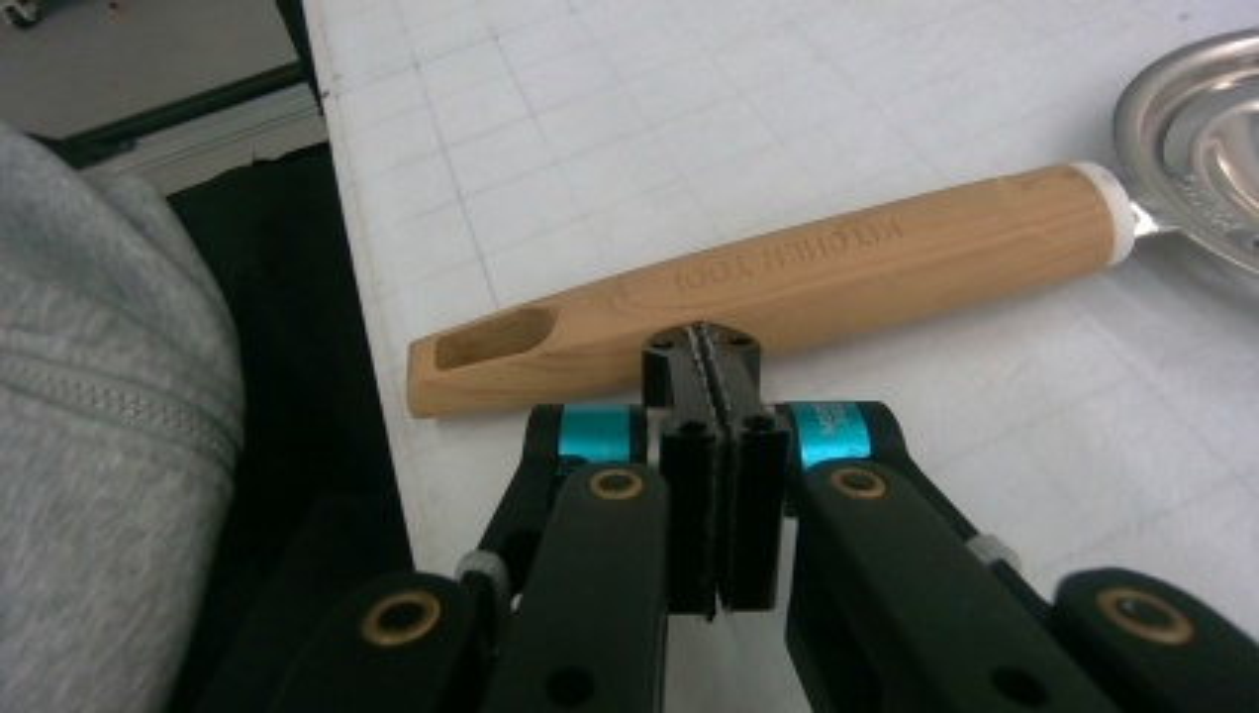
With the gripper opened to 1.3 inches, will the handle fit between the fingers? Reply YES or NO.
YES

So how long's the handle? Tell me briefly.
close to 5.1 inches

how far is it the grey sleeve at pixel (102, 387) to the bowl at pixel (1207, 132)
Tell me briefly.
10.4 inches or so.

